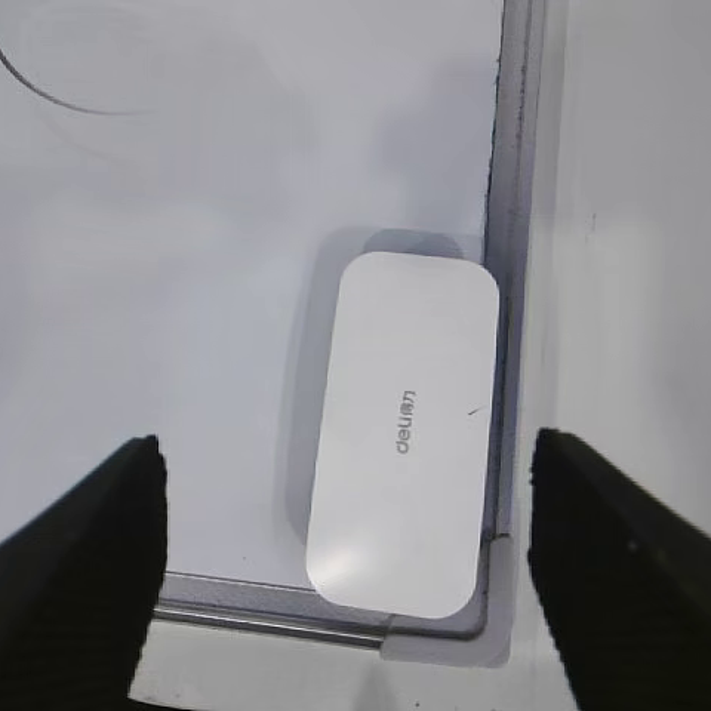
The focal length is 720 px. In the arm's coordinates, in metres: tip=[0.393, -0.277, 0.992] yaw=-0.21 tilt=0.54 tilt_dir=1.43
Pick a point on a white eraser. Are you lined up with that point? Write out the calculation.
White eraser: pixel (403, 430)
Spot straight below the gripper: (355, 443)
Offset right in the image: about 0.017 m
Offset up in the image: about 0.005 m
Image right, in the arm's axes = (cos(yaw), sin(yaw)) = (cos(-0.21), sin(-0.21)) = (0.978, -0.208)
Image up, in the arm's axes = (-sin(yaw), cos(yaw)) = (0.208, 0.978)
Move = offset right * image right + offset up * image up = 0.017 * (0.978, -0.208) + 0.005 * (0.208, 0.978) = (0.018, 0.001) m
New position = tip + move = (0.393, -0.277) + (0.018, 0.001) = (0.411, -0.276) m
Length of the move = sqrt(0.018^2 + 0.001^2) = 0.018 m
Lined up (within 0.02 m)? 0.018 < 0.02, so yes
